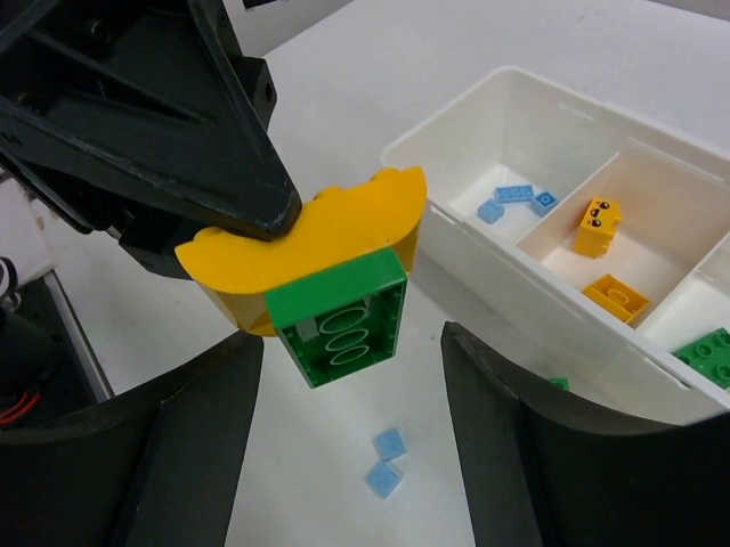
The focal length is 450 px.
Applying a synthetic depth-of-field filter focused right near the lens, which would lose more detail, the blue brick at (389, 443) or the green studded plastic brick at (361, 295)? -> the blue brick
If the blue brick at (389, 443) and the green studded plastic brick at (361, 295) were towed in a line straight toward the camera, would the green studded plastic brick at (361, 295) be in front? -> yes
